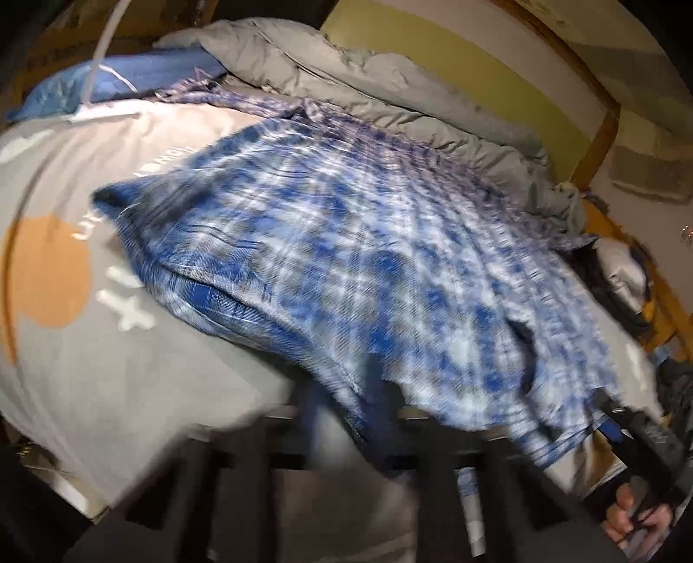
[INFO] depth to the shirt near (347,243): 17.0 cm.
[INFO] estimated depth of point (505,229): 37.5 cm.
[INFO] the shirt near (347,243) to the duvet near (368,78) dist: 71.9 cm.
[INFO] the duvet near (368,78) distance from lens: 58.4 cm.
